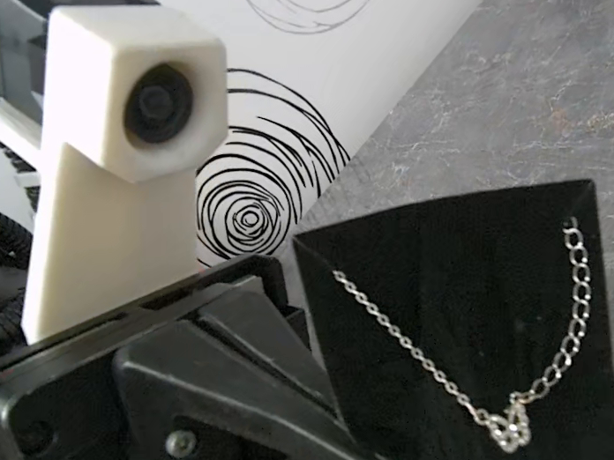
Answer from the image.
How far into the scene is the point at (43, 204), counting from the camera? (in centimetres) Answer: 16.5 cm
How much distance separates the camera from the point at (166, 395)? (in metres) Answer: 0.156 m
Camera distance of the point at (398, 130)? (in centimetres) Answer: 69.4 cm
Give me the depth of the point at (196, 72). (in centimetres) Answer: 15.8 cm
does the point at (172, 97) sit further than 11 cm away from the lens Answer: yep
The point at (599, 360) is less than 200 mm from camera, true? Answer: yep
